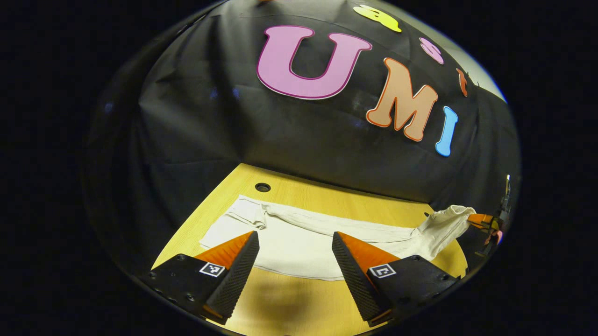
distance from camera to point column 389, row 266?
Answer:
I'd estimate 2.3in.
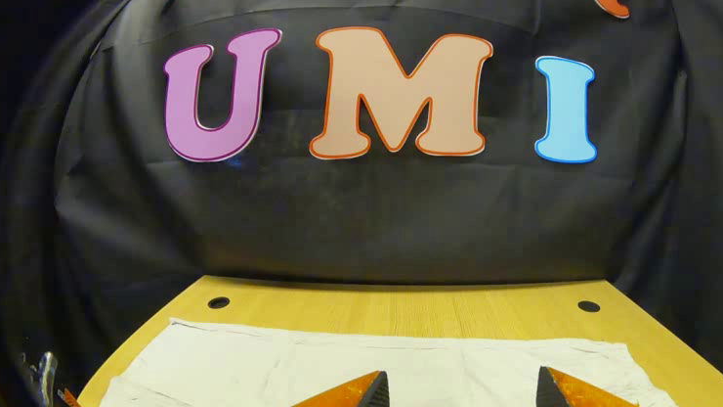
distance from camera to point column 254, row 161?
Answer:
I'd estimate 23.8in.
